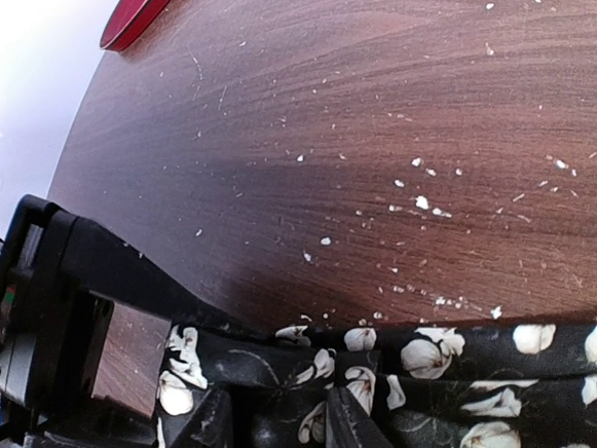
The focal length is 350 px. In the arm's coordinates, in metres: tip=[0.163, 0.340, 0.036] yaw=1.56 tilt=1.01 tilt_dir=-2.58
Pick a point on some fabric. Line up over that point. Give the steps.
Fabric: at (454, 397)
Where the gripper would land: (278, 405)
Error right in the image ≈ 0.046 m
Error up in the image ≈ -0.001 m
Image right, in the arm's axes = (cos(yaw), sin(yaw)) = (cos(1.56), sin(1.56)) = (0.011, 1.000)
Image up, in the arm's axes = (-sin(yaw), cos(yaw)) = (-1.000, 0.011)
Move = error right × image right + error up × image up = 0.046 × (0.011, 1.000) + (-0.001) × (-1.000, 0.011) = (0.002, 0.046) m
New position = tip + move = (0.163, 0.340) + (0.002, 0.046) = (0.165, 0.386) m
Distance to move = √(0.002² + 0.046²) = 0.046 m
Lined up already (within 0.02 m)? 0.046 ≥ 0.02, so no
